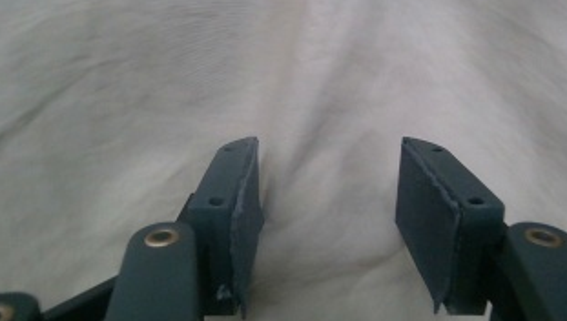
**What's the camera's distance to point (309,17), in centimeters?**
16.1 cm.

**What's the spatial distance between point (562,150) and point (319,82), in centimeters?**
10.0 cm.

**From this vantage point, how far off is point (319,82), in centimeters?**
15.0 cm.

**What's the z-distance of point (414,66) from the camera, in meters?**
0.164 m.

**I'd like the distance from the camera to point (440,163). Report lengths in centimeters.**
8.2 cm.

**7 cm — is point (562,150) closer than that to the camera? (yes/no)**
No.

